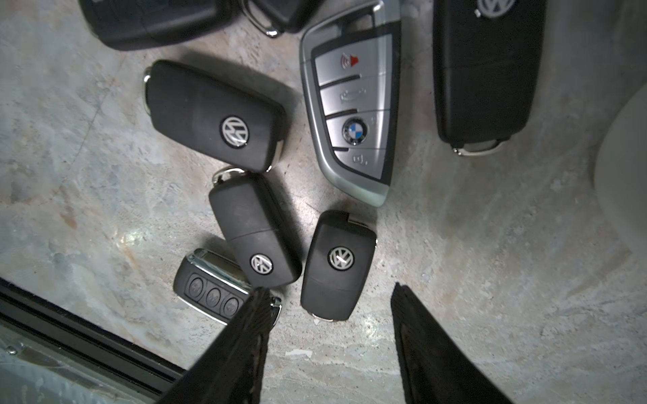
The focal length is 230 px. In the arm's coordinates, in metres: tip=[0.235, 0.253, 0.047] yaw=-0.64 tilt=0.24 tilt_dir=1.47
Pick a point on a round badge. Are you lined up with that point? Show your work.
Round badge: at (337, 258)
Going straight down, the gripper lands at: (334, 284)
Gap right in the picture ≈ 0.001 m
Gap up in the picture ≈ 0.015 m
Picture right, in the arm's axes = (cos(yaw), sin(yaw)) = (cos(-0.64), sin(-0.64)) = (0.802, -0.597)
Picture up, in the arm's axes = (-sin(yaw), cos(yaw)) = (0.597, 0.802)
Move = gap right · picture right + gap up · picture up = 0.001 · (0.802, -0.597) + 0.015 · (0.597, 0.802) = (0.010, 0.011) m
New position = tip + move = (0.235, 0.253) + (0.010, 0.011) = (0.245, 0.264) m
Length of the move = √(0.010² + 0.011²) = 0.015 m
Lined up (within 0.02 m)? 0.015 < 0.02, so yes
